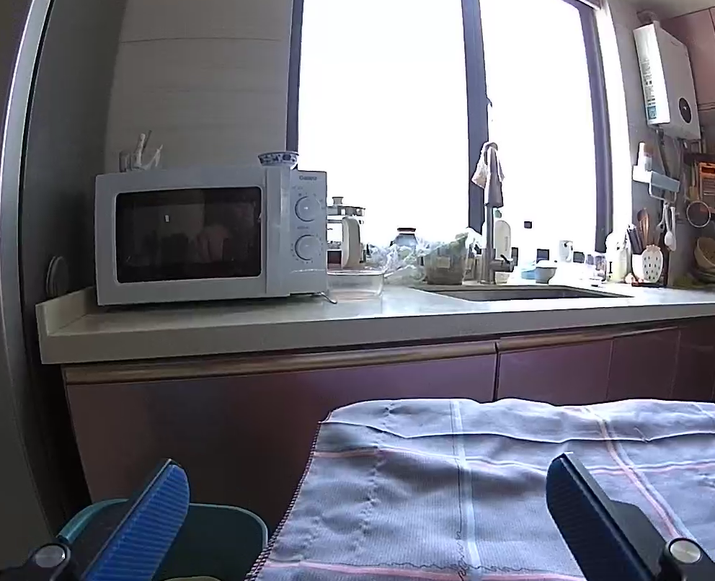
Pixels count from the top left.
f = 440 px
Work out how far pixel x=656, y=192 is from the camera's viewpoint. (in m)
1.61
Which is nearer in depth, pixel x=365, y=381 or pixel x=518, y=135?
pixel x=365, y=381
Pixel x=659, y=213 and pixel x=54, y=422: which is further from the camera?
pixel x=659, y=213
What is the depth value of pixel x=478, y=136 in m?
1.51
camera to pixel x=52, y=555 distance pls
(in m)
0.06
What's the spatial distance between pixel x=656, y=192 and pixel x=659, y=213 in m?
0.10
